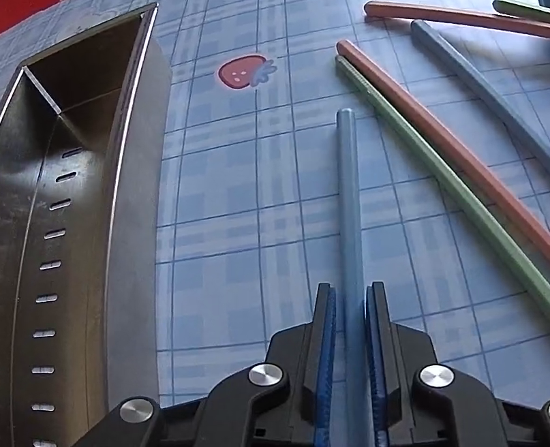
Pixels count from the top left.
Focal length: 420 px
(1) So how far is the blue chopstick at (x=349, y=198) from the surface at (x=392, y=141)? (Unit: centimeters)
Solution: roughly 3.1 cm
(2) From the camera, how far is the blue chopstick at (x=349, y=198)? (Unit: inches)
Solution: roughly 5.8 in
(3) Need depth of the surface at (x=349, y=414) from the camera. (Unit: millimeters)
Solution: roughly 116 mm
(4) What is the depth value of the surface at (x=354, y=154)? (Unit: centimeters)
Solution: roughly 15.7 cm
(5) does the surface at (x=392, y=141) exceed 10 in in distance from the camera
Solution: no
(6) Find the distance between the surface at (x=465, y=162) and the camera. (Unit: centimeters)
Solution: roughly 13.9 cm
